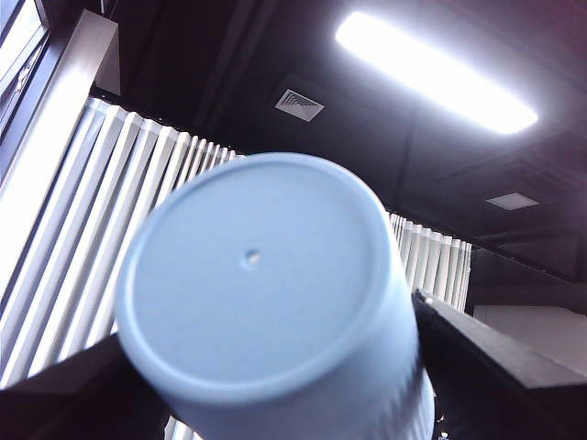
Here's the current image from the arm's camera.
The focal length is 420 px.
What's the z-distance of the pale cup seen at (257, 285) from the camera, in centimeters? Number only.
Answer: 8.5
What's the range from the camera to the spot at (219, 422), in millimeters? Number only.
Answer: 78
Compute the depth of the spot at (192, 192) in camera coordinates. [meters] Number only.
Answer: 0.101
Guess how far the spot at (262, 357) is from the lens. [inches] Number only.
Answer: 3.0
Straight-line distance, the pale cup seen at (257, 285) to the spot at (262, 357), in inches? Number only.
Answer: 0.6
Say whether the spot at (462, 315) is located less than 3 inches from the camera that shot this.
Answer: No.
